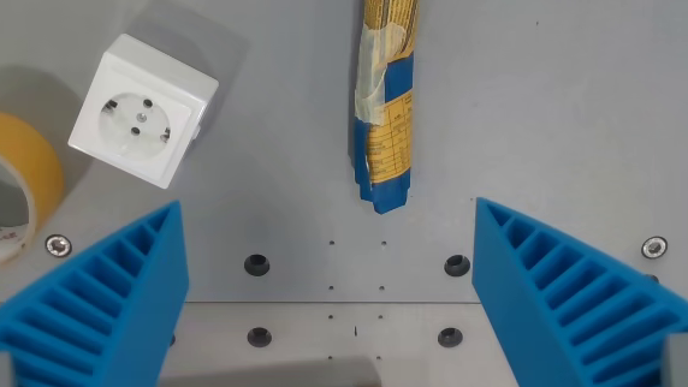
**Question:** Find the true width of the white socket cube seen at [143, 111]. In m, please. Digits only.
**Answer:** 0.063

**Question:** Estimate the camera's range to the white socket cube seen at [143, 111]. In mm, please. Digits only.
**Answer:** 426

